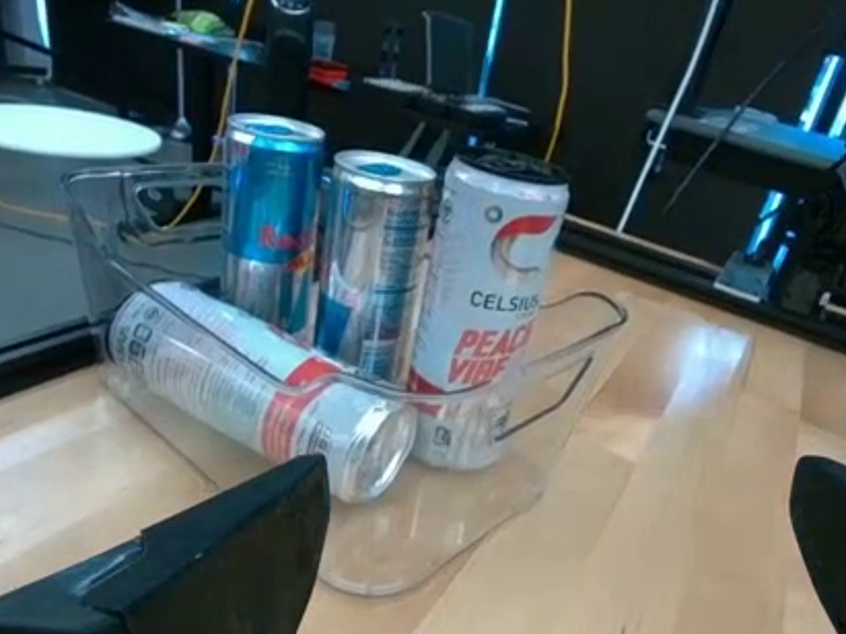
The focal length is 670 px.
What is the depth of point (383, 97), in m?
2.37
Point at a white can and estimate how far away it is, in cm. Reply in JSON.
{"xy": [338, 420], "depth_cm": 29.2}
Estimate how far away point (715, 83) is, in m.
1.09
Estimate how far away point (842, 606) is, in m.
0.09
